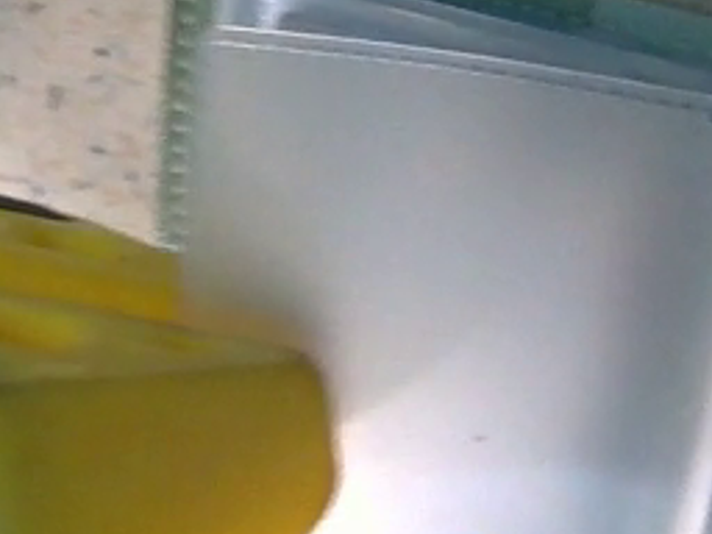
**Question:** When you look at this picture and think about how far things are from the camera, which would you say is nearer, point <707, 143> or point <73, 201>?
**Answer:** point <707, 143>

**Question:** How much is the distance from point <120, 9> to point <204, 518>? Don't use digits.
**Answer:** four inches

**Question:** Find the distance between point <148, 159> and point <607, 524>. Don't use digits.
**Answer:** four inches

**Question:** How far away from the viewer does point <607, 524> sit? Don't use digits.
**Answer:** five inches

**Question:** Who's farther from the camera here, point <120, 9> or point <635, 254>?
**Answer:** point <120, 9>

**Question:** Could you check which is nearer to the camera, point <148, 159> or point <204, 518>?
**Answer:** point <204, 518>

